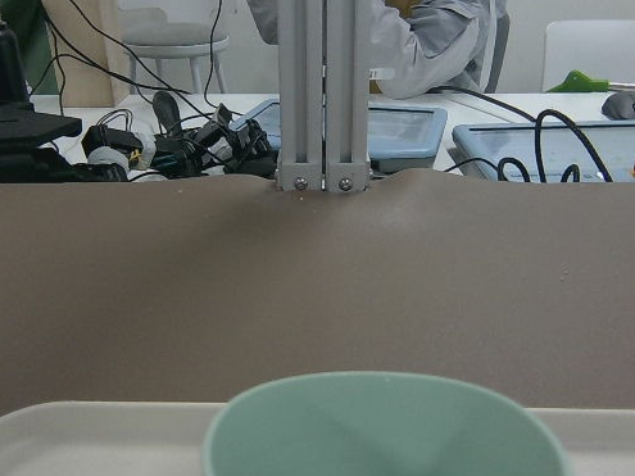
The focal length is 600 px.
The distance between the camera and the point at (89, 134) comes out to 0.633 metres.
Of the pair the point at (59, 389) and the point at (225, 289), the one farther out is the point at (225, 289).
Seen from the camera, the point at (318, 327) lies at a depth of 0.304 metres.
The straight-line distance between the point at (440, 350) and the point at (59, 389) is 0.174 metres.
